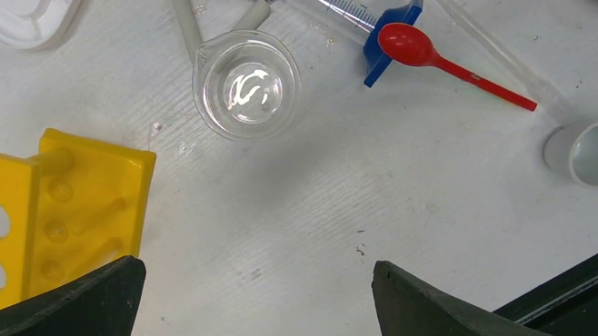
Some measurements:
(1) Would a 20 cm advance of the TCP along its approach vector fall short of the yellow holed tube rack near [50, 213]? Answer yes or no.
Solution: No
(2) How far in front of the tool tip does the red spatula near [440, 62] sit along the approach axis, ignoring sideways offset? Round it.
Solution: 14 cm
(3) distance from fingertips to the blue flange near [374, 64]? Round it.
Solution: 16 cm
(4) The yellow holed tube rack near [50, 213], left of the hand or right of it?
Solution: Left
